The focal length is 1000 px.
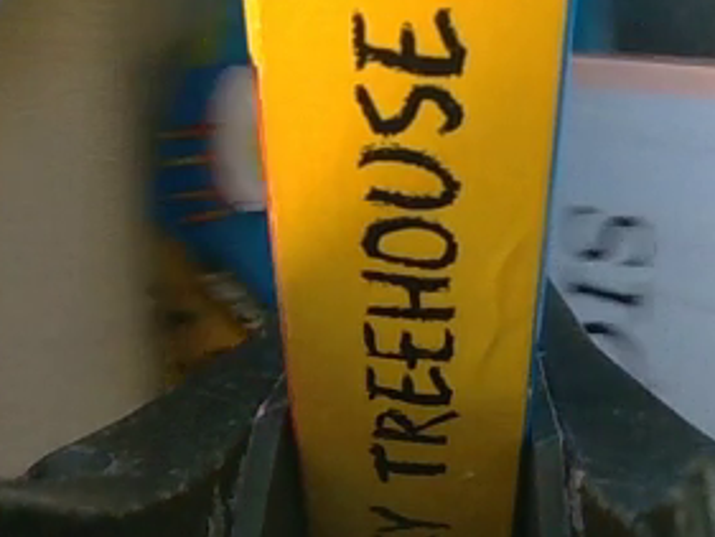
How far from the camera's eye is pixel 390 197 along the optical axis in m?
0.07

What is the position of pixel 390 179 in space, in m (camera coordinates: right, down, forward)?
(0.002, -0.006, 0.072)

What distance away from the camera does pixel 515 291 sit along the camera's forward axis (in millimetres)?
78

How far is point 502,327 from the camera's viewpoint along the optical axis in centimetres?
8.0

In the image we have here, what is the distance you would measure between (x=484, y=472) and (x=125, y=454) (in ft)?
0.10

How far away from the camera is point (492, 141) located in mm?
69

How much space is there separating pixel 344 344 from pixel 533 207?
20mm

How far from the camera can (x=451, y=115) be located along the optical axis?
6.8cm

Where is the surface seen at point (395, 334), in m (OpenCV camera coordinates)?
(0.003, 0.005, 0.082)

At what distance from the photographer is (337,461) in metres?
0.09

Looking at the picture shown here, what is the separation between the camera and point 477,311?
7.9 cm

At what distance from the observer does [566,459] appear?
0.253ft

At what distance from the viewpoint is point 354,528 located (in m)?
0.10

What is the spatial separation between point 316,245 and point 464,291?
12mm

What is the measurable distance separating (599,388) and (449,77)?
0.128 feet

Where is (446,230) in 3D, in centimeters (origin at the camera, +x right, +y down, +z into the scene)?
(0.7, -0.3, 7.4)
